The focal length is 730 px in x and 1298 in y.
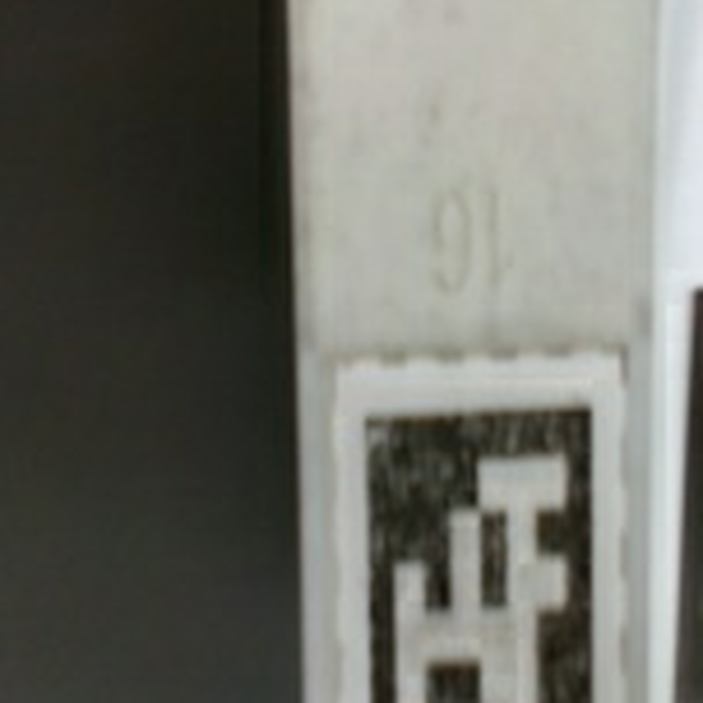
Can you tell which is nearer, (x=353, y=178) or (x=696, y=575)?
(x=353, y=178)

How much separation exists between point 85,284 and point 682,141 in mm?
96

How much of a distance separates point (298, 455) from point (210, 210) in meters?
0.026

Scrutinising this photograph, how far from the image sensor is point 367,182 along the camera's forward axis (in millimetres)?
64

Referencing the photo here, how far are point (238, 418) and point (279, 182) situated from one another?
2.3 centimetres

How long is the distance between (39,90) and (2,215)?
12mm

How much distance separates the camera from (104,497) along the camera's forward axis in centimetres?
12.2

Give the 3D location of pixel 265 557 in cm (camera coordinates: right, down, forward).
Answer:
(-1.5, 2.0, 12.6)

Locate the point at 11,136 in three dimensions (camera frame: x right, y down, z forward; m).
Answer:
(-0.049, -0.017, 0.112)

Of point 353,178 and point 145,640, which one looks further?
point 145,640

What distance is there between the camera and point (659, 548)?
13.0cm

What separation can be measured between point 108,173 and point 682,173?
9.2cm

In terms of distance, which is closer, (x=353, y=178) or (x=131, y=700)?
(x=353, y=178)

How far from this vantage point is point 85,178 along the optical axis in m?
0.114

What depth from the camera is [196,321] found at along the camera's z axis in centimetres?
11.8

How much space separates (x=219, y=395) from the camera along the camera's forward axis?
0.121 meters

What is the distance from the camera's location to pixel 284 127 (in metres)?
0.115

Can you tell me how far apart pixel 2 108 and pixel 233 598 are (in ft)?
0.180

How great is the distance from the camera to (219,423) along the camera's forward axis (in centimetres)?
12.1

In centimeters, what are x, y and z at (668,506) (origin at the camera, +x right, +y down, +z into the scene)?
(5.8, 1.6, 12.9)

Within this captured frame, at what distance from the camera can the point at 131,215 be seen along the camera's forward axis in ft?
0.378
